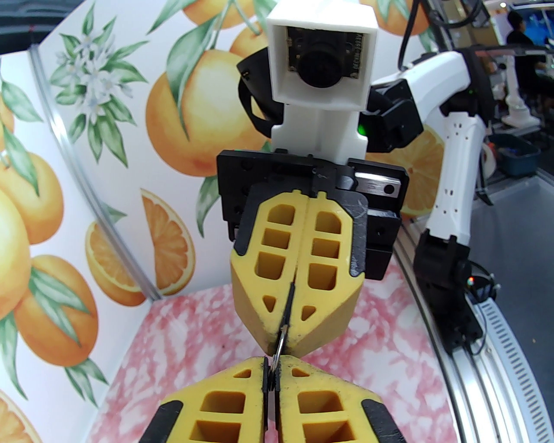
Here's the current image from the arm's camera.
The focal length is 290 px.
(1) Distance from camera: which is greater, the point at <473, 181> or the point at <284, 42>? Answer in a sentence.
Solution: Comparing the point at <284, 42> and the point at <473, 181>, the more distant object is the point at <473, 181>.
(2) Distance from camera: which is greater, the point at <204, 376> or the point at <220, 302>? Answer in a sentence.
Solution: Comparing the point at <220, 302> and the point at <204, 376>, the more distant object is the point at <220, 302>.
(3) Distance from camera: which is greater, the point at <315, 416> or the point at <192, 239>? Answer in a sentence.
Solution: Comparing the point at <192, 239> and the point at <315, 416>, the more distant object is the point at <192, 239>.
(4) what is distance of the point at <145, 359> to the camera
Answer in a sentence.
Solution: The point at <145, 359> is at a depth of 60.7 cm.
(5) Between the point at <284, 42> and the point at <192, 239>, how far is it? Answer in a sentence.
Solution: Going straight from the point at <192, 239> to the point at <284, 42> covers 72.7 cm.
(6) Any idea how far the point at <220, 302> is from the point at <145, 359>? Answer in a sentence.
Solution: The point at <220, 302> and the point at <145, 359> are 25.0 cm apart.
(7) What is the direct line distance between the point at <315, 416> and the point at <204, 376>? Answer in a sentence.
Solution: The direct distance between the point at <315, 416> and the point at <204, 376> works out to 53.6 cm.
